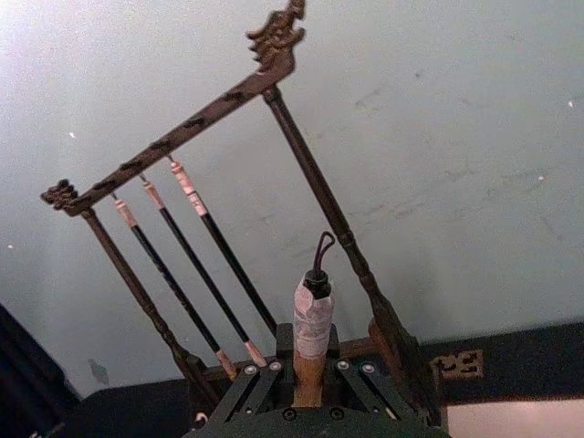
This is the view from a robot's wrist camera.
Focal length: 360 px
Measured from the camera, the point at (99, 377) is 0.815 meters away.
From where the picture was taken, the point at (172, 28) is about 0.385 meters away.
Measured from the camera, the farther of the point at (439, 182) and the point at (289, 197) is the point at (289, 197).
